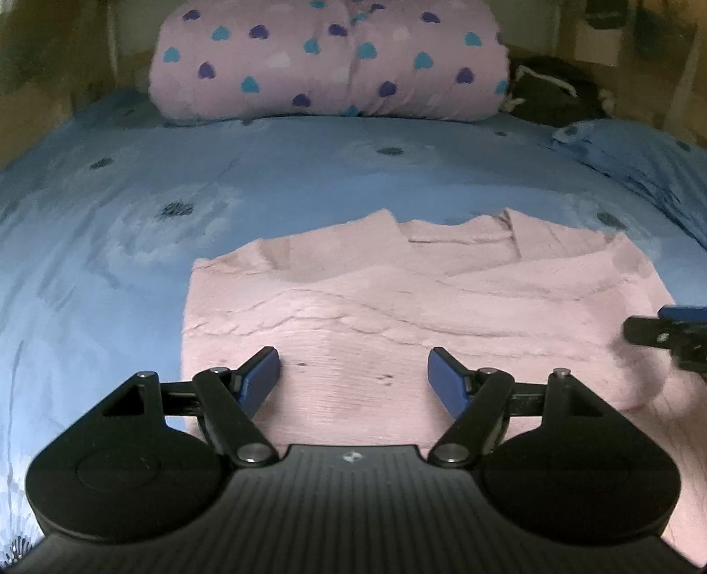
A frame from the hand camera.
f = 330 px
The photo places pixel x=127, y=139 at a depth of 65.7 cm.
The camera sees pixel x=205, y=119 at a depth of 68.2 cm.
Pixel x=193, y=203 sits 38.1 cm from the camera.
Pixel x=428, y=216 has a depth from the camera of 36.4 cm.
From the camera's viewpoint, the farther of pixel x=345, y=439 and pixel x=222, y=80 is pixel x=222, y=80.
